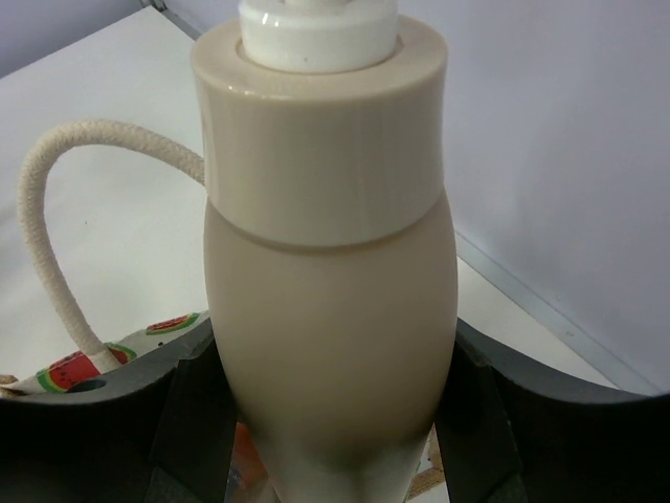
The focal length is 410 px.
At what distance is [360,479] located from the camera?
0.11 m

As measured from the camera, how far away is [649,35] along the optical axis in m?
0.19

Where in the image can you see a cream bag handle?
(38, 237)

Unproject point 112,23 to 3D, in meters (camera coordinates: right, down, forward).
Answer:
(-0.393, -0.403, 0.703)

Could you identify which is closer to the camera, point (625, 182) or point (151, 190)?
point (625, 182)

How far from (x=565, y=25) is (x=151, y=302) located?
1.308 feet

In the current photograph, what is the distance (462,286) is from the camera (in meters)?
0.38

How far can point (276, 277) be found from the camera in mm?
71

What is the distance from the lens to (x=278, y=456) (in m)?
0.10

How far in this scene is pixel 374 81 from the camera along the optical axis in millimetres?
57

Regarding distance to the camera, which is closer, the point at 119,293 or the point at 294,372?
the point at 294,372

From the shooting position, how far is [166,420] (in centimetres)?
7.7

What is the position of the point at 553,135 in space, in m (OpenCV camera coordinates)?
(0.139, -0.078, 0.265)

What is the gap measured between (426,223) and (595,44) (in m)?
0.21

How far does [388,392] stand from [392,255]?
0.03 m

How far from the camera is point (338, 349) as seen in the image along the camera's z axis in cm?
7.6

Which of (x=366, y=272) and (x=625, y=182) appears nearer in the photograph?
(x=366, y=272)

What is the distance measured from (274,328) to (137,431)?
0.090 ft
